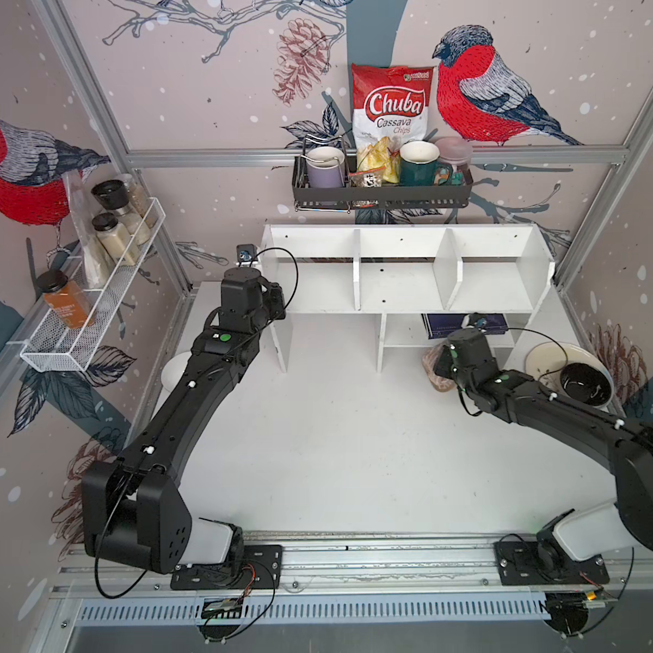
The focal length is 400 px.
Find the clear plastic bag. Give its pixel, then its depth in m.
(81, 205), 0.730 m
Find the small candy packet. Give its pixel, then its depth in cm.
(372, 178), 85.9 cm
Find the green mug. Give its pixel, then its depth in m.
(418, 161), 0.809 m
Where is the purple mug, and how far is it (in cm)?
(325, 168), 81.9 cm
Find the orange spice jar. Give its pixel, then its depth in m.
(66, 296), 0.664 m
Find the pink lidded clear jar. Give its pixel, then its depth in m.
(456, 152), 0.863 m
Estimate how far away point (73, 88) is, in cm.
80.3
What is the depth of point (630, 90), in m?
0.861
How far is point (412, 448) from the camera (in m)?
0.903
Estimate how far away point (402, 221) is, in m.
1.155
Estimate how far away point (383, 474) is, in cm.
86.5
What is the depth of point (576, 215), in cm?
113.4
